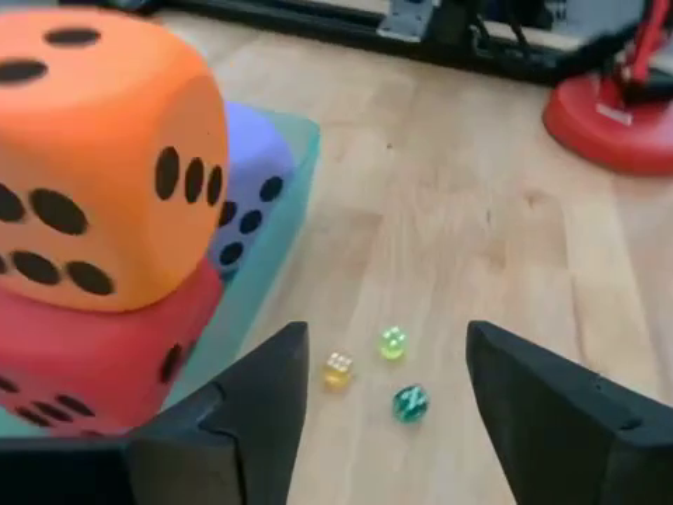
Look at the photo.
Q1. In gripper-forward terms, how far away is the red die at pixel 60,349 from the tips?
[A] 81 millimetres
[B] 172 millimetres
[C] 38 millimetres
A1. [C]

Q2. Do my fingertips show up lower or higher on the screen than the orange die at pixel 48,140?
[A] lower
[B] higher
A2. [A]

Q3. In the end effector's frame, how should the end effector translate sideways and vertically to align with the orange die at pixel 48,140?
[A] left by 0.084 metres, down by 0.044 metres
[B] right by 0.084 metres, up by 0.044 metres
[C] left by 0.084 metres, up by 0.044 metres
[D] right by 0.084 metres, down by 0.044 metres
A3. [C]

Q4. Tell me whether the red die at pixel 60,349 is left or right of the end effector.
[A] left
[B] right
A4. [A]

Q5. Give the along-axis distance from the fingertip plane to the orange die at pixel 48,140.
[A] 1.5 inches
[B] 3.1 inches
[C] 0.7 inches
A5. [C]

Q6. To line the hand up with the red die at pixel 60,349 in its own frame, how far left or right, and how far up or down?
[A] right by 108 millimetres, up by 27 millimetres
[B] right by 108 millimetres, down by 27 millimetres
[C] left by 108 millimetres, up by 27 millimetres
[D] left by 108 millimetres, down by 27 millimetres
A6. [D]

